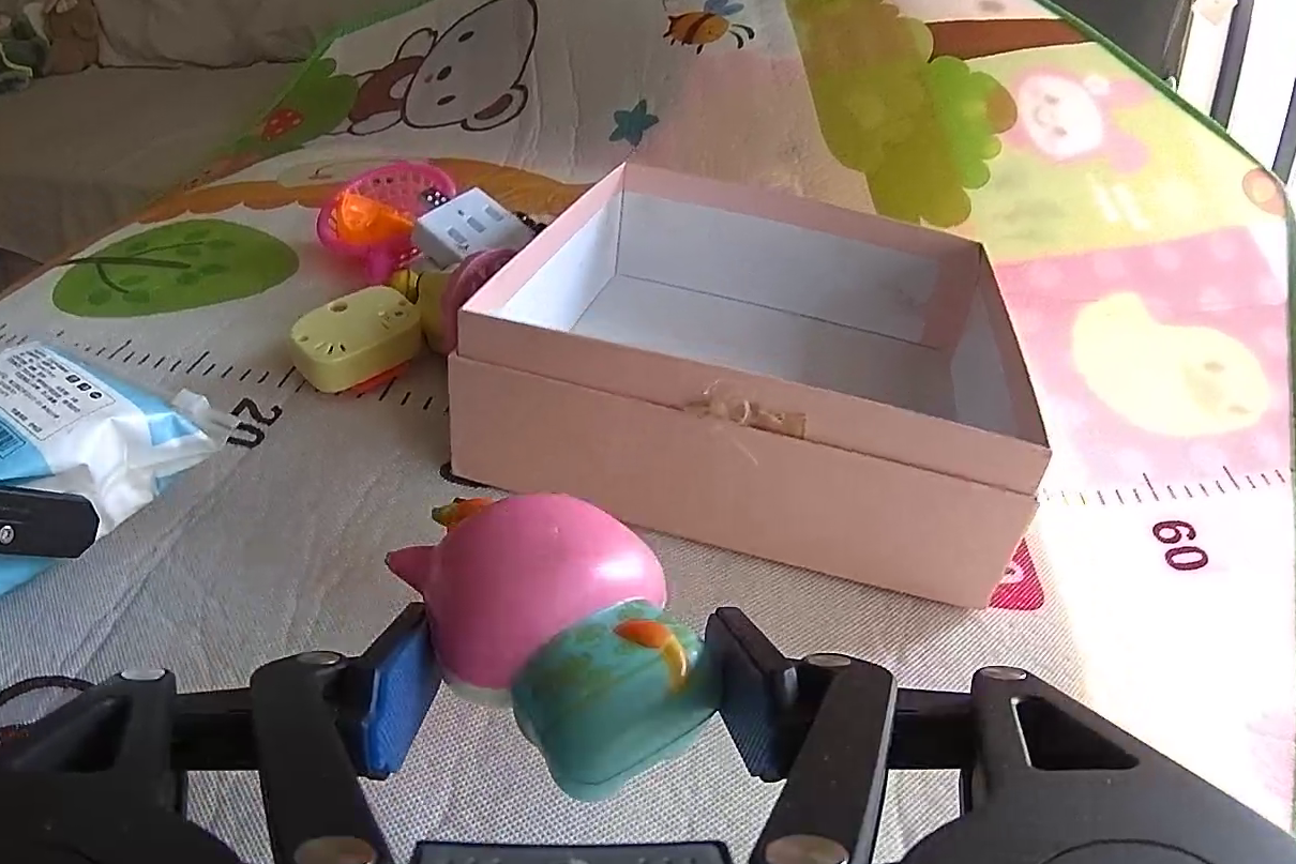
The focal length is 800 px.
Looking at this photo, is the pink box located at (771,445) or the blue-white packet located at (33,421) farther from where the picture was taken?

the pink box

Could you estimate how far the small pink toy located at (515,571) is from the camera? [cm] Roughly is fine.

Roughly 13 centimeters from the viewpoint.

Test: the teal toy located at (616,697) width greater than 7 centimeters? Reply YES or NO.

NO.

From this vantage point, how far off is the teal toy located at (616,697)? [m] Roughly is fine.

0.11 meters.

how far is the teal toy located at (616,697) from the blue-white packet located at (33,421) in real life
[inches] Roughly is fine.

Roughly 7 inches.

